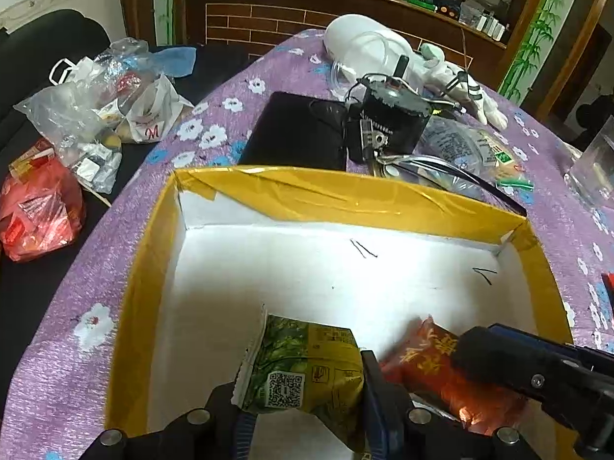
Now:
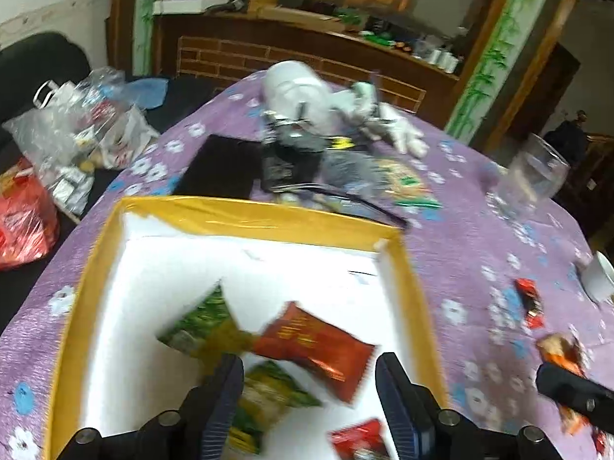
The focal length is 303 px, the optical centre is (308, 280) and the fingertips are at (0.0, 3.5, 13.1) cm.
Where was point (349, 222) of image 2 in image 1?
[472, 206]
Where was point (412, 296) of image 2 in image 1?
[548, 301]
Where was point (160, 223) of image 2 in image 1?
[233, 204]
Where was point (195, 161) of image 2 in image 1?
[261, 123]
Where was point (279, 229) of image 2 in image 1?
[398, 214]
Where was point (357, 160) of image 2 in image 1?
[458, 129]
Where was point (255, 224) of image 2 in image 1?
[367, 206]
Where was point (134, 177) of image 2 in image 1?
[182, 144]
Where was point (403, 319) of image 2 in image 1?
[536, 329]
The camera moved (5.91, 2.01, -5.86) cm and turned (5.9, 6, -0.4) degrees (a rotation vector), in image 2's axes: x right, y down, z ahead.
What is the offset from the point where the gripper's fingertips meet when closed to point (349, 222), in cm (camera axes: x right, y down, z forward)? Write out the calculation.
Same point in image 1: (472, 206)
Lens distortion: too large to triangulate
Depth by eye ≈ 23.9 cm
Right of the camera = (x − centre x) × depth / focal length = (349 − 308) × 23.9 / 303 = 3.2 cm
Down from the camera = (y − centre y) × depth / focal length = (222 − 280) × 23.9 / 303 = -4.6 cm
Offset = (right, down, depth) − fingertips = (3.2, -4.6, 23.9) − (0.0, 3.5, 13.1) = (3.2, -8.1, 10.8) cm
If I closed now, would that point be between the fingertips? no
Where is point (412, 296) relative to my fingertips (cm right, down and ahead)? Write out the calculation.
Same point in image 1: (548, 301)
Lens distortion: too large to triangulate
Depth by eye ≈ 21.9 cm
Right of the camera ≈ 7.8 cm
Down from the camera ≈ 1.2 cm
Offset = (right, down, depth) − fingertips = (7.8, 1.2, 21.9) − (0.0, 3.5, 13.1) = (7.8, -2.3, 8.8) cm
If I closed now, would that point be between the fingertips? no
